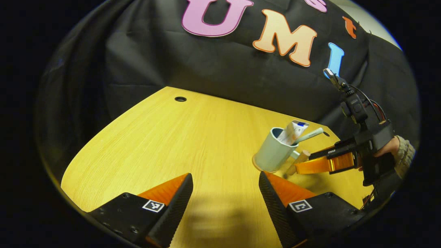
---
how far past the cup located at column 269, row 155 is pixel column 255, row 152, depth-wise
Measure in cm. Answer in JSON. {"value_cm": 7.7}
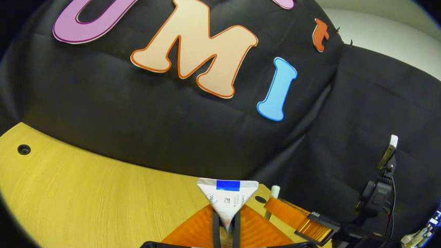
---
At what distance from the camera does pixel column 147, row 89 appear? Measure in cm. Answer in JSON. {"value_cm": 41.4}
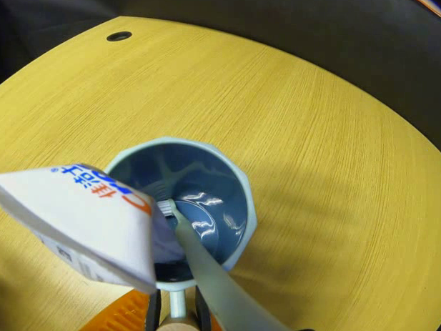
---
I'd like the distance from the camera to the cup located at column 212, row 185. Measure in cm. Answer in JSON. {"value_cm": 13.4}
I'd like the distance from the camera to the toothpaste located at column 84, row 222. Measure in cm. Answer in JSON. {"value_cm": 4.9}
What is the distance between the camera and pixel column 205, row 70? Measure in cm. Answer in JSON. {"value_cm": 31.4}
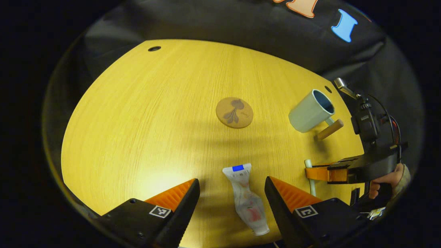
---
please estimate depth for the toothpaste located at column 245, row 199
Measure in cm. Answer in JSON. {"value_cm": 15.9}
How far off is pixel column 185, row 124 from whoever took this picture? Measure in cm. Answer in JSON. {"value_cm": 22.8}
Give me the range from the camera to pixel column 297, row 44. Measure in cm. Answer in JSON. {"value_cm": 40.9}
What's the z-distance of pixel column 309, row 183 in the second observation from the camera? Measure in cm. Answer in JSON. {"value_cm": 71.2}
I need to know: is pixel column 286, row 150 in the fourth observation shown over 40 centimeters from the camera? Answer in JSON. {"value": false}
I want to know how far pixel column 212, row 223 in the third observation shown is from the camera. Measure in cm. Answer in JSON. {"value_cm": 14.9}
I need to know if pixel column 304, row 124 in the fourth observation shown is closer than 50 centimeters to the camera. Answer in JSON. {"value": true}
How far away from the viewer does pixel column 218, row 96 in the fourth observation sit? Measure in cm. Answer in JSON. {"value_cm": 28.1}
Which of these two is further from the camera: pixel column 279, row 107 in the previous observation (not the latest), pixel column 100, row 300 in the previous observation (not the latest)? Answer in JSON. {"value": "pixel column 279, row 107 in the previous observation (not the latest)"}
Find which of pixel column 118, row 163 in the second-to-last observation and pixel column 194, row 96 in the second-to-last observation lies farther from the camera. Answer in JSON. {"value": "pixel column 194, row 96 in the second-to-last observation"}
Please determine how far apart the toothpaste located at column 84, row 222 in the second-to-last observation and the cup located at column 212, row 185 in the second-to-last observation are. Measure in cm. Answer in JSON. {"value_cm": 9.0}
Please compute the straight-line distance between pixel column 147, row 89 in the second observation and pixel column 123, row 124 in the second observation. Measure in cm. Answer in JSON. {"value_cm": 13.1}
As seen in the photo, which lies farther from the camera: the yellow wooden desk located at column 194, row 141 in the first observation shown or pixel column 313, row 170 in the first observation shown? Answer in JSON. {"value": "yellow wooden desk located at column 194, row 141 in the first observation shown"}
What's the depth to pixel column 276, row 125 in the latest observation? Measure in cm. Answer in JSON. {"value_cm": 26.5}
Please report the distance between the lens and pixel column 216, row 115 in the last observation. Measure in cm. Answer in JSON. {"value_cm": 25.1}
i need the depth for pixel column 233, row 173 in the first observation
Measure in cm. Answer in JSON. {"value_cm": 26.8}
